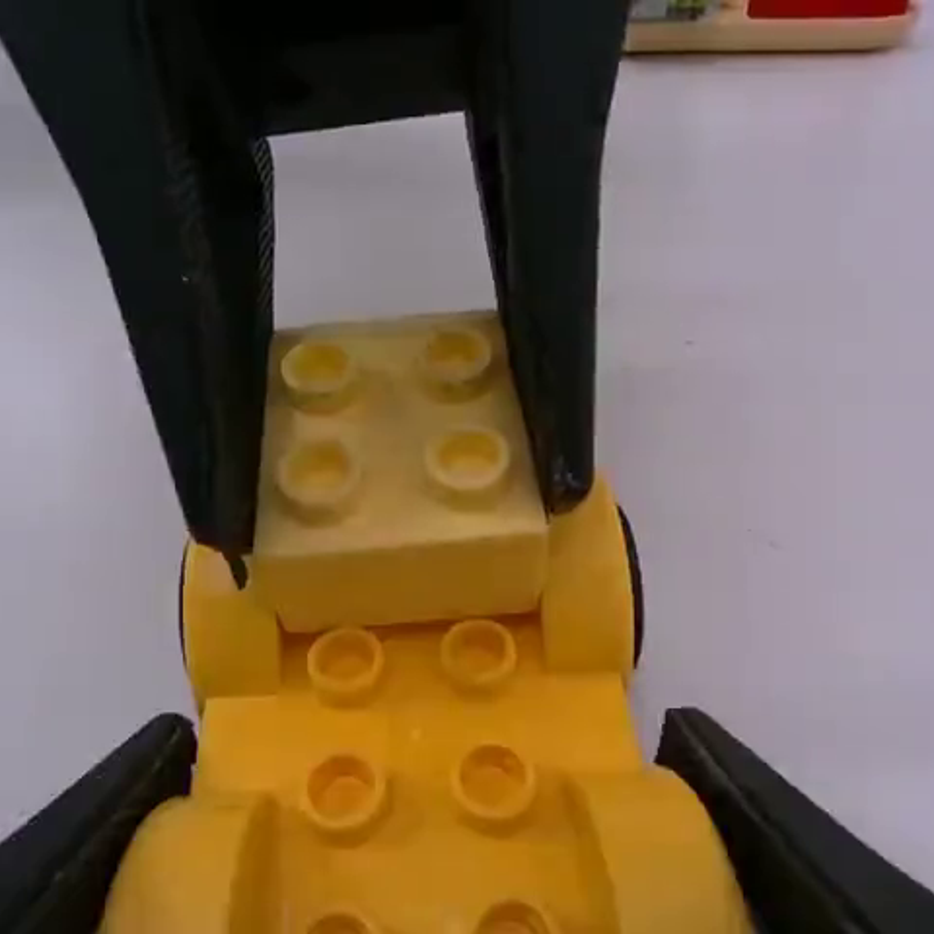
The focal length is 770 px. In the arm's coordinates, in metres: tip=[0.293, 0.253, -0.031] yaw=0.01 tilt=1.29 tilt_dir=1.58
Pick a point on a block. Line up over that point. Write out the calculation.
Block: pixel (395, 431)
Spot straight below the gripper: (439, 755)
Gap right in the picture ~ -0.005 m
Gap up in the picture ~ 0.025 m
Picture right, in the arm's axes = (cos(yaw), sin(yaw)) = (cos(0.01), sin(0.01)) = (1.000, 0.010)
Picture up, in the arm's axes = (-sin(yaw), cos(yaw)) = (-0.010, 1.000)
Move = gap right * picture right + gap up * picture up = -0.005 * (1.000, 0.010) + 0.025 * (-0.010, 1.000) = (-0.005, 0.025) m
New position = tip + move = (0.293, 0.253) + (-0.005, 0.025) = (0.288, 0.278) m
Distance to move = sqrt((-0.005)**2 + 0.025**2) = 0.025 m
Lined up to begin with (within 0.02 m)? 0.025 >= 0.02, so no
